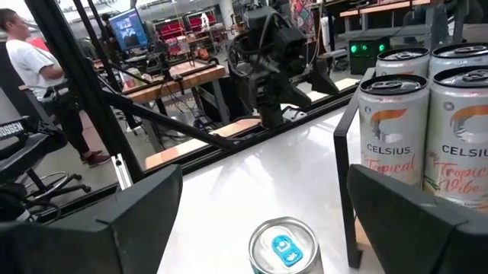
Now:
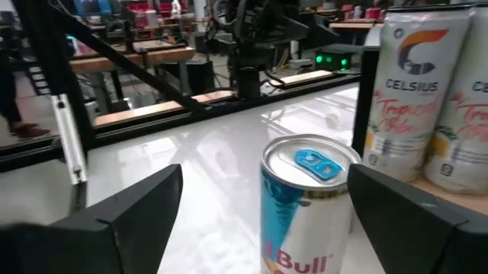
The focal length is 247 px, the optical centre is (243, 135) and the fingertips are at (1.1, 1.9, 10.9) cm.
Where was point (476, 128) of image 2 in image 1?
[453, 182]
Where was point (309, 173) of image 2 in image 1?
[280, 260]
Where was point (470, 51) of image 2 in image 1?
[433, 121]
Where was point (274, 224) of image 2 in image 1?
out of view
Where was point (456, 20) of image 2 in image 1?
[412, 100]
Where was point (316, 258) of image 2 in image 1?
out of view
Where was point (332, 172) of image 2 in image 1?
[296, 258]
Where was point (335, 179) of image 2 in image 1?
[298, 263]
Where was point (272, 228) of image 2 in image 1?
out of view
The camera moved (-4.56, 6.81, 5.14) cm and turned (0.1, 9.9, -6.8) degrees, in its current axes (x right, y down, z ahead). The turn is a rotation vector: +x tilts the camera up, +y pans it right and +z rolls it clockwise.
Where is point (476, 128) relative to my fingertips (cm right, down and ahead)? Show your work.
Same point in image 1: (453, 182)
Lens distortion: small
Without the rotation = (453, 182) rotated by (-0.1, -9.9, 6.8) degrees = (383, 196)
Disparity in x = 383 − 476 = -93 px
Pixels from centre = 383 − 243 = 140 px
Depth = (focal length × move right − pixels from centre × move ahead) ÷ disparity = (247 × (-4.56) − 140 × 5.14) ÷ (-93) = (-1126.32 − 719.6) ÷ (-93) = -1845.92 ÷ (-93) = 19.8 cm
Right of the camera ≈ 18.9 cm
Down from the camera ≈ -0.6 cm
Offset = (right, down, depth) − fingertips = (18.9, -0.6, 19.8) − (1.1, 1.9, 10.9) = (17.8, -2.5, 8.9) cm
Between the fingers? no
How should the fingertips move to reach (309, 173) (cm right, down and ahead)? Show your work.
Same point in image 1: (280, 260)
Lens distortion: small
Without the rotation = (280, 260) rotated by (-0.1, -9.9, 6.8) degrees = (222, 261)
Disparity in y = 261 − 173 = 88 px
Pixels from centre = 261 − 135 = 126 px
Depth = (focal length × move down − pixels from centre × move ahead) ÷ disparity = (247 × 6.81 − 126 × 5.14) ÷ 88 = (1682.07 − 647.64) ÷ 88 = 1034.43 ÷ 88 = 11.8 cm
Right of the camera = (x − centre x) × depth ÷ focal length = (309 − 243) × 11.8 ÷ 247 = 3.2 cm
Down from the camera = (y − centre y) × depth ÷ focal length = (173 − 135) × 11.8 ÷ 247 = 1.8 cm
Offset = (right, down, depth) − fingertips = (3.2, 1.8, 11.8) − (1.1, 1.9, 10.9) = (2.1, -0.1, 0.9) cm
Between the fingers? maybe
